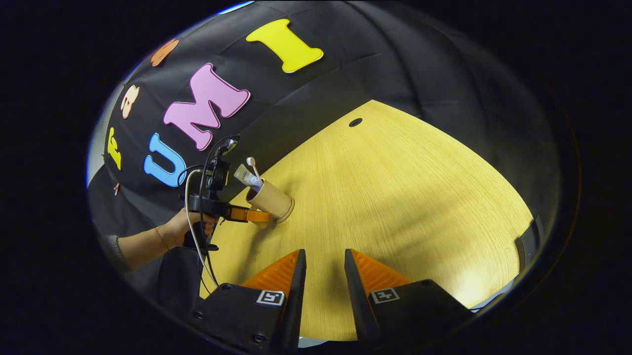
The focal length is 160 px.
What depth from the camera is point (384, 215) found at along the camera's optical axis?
21.9 centimetres

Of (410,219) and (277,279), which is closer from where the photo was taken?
(277,279)

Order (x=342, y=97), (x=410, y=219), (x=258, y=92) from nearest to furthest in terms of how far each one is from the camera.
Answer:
(x=410, y=219) → (x=258, y=92) → (x=342, y=97)

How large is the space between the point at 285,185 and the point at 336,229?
0.301 m

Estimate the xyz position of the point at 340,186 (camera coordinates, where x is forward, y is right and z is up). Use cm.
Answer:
(33.6, 5.1, -0.8)

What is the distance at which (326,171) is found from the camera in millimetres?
413

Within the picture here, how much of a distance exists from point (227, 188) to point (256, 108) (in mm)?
531

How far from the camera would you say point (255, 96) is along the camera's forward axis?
47.3 centimetres

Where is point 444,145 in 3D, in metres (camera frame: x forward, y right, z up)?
(0.209, 0.227, 0.076)

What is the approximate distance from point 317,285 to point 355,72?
72.0 cm

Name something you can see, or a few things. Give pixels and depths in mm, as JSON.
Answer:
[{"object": "cup", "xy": [270, 198], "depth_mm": 366}, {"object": "flat tan disc", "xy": [288, 209], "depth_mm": 394}]

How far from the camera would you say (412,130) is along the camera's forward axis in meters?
0.288

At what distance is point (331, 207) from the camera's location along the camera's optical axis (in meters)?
0.313

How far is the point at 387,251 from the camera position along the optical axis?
17.8 centimetres

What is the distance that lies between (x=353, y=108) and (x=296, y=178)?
40.6 centimetres

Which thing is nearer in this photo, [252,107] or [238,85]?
[238,85]

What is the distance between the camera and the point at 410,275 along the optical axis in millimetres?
133

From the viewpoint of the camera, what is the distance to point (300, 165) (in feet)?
1.774
